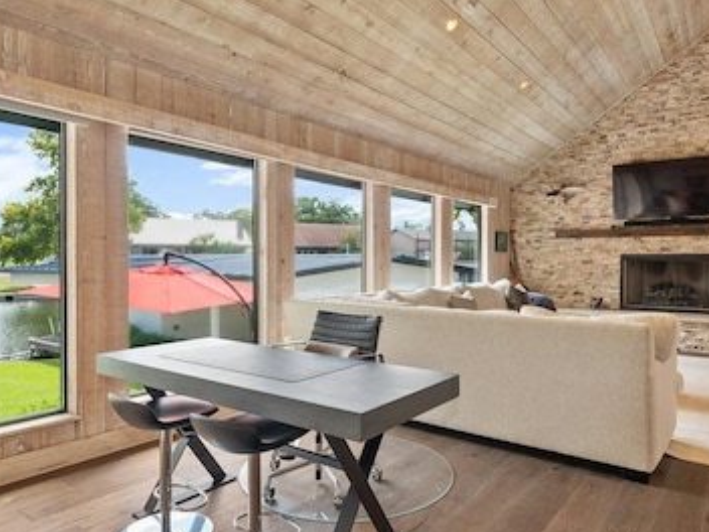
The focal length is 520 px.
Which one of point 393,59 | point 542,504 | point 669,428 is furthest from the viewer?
point 393,59

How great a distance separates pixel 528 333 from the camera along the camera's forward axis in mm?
3263

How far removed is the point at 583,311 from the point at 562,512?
5.80m

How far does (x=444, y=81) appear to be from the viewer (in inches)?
198

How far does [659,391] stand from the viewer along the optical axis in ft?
9.93

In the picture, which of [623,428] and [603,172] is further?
[603,172]

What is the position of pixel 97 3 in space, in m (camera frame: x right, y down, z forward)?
(-1.41, -1.45, 2.89)

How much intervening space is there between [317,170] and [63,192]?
2.42 meters

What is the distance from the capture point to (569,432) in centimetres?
315

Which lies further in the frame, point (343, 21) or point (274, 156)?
point (274, 156)

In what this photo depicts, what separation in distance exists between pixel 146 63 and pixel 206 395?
244 cm

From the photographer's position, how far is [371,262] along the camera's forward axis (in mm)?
6188

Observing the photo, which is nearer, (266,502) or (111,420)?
(266,502)

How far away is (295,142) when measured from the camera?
4765mm

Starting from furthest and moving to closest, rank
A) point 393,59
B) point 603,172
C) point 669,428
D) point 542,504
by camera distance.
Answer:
point 603,172 → point 393,59 → point 669,428 → point 542,504

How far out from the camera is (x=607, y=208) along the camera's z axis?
806cm

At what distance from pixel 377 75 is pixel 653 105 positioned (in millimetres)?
5410

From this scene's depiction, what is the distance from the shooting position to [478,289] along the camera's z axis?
6618mm

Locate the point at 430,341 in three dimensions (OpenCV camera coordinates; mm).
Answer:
(552, 545, 3746)

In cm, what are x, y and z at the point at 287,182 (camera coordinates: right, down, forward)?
(-62, -78, 485)

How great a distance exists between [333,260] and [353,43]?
2.37 m

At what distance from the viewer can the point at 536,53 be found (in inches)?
209

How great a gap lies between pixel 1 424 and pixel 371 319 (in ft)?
7.44
